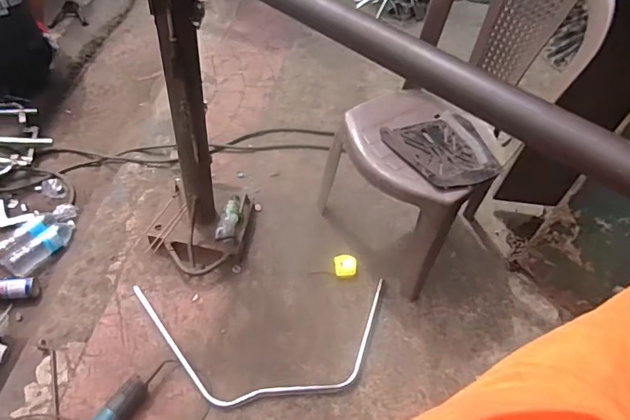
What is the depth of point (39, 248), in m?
1.66
